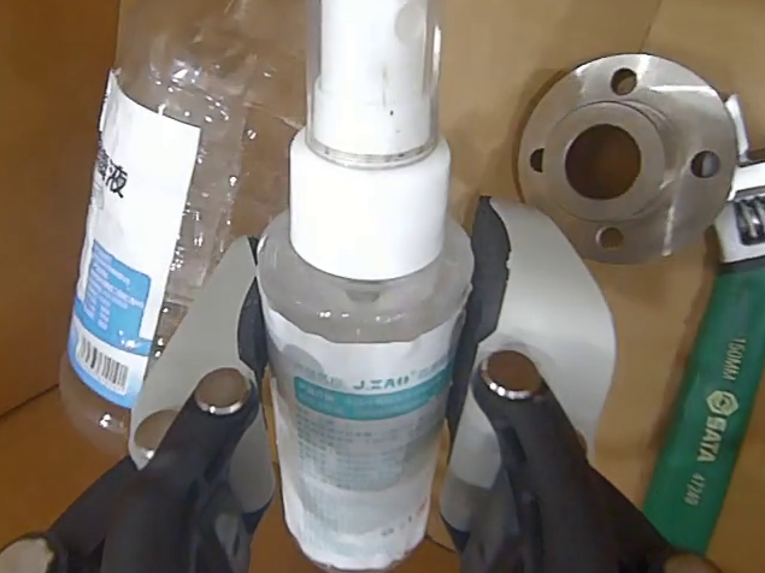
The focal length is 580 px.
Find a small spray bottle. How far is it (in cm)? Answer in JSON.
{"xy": [360, 313], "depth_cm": 9.5}
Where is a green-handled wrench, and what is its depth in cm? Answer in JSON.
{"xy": [737, 336], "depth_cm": 15.9}
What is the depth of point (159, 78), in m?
0.143
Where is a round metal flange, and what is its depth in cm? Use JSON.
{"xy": [622, 158], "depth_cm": 16.3}
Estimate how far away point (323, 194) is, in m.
0.090
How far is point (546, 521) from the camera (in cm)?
6.8
